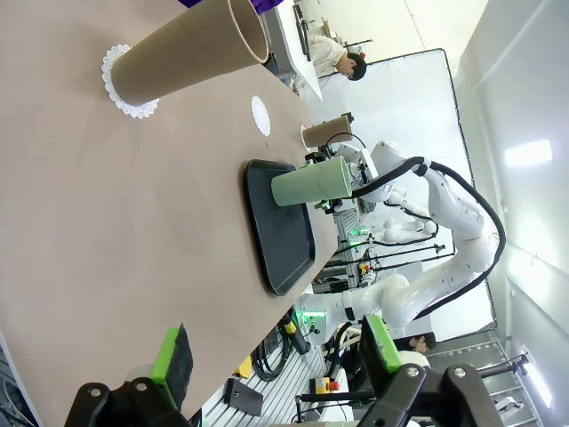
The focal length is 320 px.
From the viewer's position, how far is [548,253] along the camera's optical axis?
2367 mm

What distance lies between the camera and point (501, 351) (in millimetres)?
2528

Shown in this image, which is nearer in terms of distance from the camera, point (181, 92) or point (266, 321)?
point (181, 92)

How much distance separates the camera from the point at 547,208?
2328 millimetres

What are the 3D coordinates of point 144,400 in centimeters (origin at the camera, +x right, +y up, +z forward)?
(-4.3, -5.7, 8.5)

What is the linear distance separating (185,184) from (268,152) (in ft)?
1.18

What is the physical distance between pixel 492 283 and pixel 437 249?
1.32 metres

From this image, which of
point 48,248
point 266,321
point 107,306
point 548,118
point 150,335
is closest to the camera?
point 48,248

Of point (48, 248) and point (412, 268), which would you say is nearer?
point (48, 248)

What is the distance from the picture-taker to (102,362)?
228 millimetres

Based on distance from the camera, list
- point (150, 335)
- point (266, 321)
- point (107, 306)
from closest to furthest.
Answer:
point (107, 306), point (150, 335), point (266, 321)

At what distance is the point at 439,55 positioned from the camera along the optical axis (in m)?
2.62

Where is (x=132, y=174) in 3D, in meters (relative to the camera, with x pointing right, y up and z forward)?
(-0.154, 0.048, 0.312)

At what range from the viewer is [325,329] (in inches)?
41.91

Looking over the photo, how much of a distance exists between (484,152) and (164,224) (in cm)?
417.3

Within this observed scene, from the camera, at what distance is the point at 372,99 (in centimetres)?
286.4

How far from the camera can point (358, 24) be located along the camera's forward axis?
3.63 meters

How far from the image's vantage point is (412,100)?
276.3 cm

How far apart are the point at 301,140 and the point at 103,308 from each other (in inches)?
36.38

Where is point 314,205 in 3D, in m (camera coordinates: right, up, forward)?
(0.112, 0.047, 1.025)

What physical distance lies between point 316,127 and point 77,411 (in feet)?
3.46

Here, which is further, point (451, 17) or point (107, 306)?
point (451, 17)

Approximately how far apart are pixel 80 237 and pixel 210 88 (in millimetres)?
369
